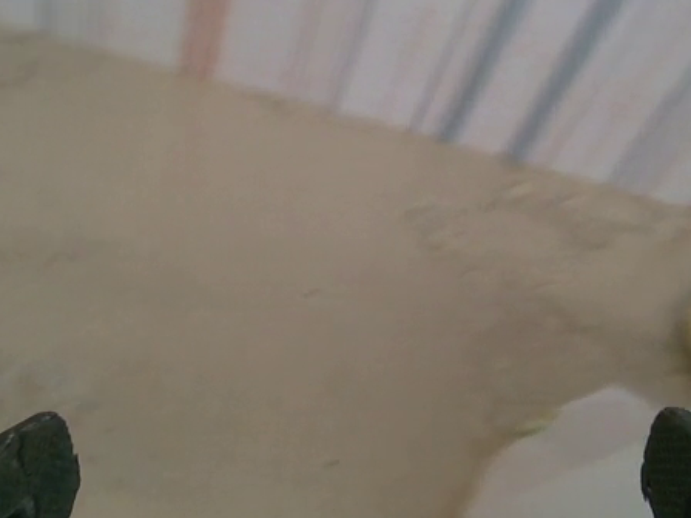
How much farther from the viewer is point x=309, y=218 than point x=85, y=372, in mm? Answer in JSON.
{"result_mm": 142}

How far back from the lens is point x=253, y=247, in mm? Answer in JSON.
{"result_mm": 442}

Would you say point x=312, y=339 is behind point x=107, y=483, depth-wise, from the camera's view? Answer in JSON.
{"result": true}

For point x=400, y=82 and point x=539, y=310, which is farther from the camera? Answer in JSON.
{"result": "point x=400, y=82"}

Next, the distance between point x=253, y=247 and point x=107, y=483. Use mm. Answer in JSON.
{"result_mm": 190}

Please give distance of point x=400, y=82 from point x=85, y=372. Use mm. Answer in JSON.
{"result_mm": 408}

